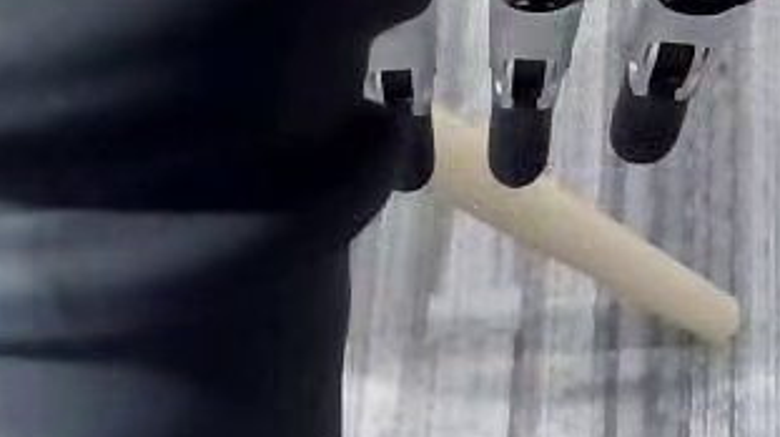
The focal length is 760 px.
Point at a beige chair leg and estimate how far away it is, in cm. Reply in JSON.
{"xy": [542, 214], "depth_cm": 27.1}
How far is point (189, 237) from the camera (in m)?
0.04
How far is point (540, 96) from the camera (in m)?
0.17
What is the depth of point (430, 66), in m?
0.15
